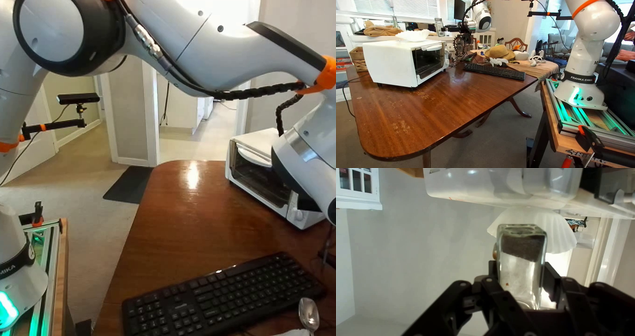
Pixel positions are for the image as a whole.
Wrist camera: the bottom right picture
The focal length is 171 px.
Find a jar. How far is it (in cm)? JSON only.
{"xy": [523, 265], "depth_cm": 14.6}
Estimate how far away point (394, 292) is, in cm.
214.1
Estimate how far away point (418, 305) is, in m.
2.132
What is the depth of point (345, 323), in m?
2.127
